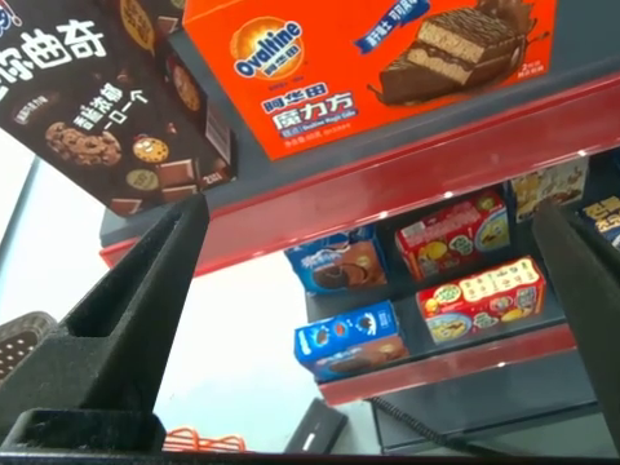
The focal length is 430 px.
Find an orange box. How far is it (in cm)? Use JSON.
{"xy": [376, 65], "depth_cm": 20.3}
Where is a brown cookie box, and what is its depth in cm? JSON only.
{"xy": [79, 103], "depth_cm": 19.0}
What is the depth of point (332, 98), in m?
0.215
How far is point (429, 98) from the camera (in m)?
0.222
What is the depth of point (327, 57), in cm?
19.7
